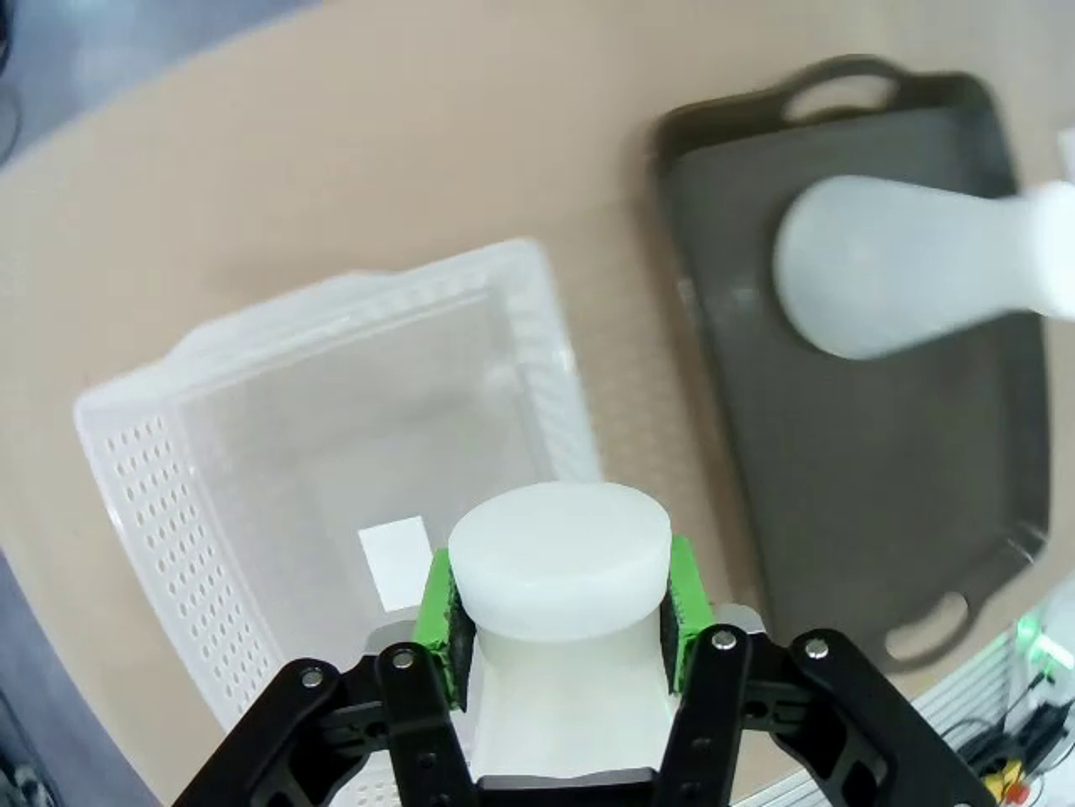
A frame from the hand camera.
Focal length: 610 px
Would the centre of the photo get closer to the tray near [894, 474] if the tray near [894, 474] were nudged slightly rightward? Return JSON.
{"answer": "no"}
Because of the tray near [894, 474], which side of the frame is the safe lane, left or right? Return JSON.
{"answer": "left"}
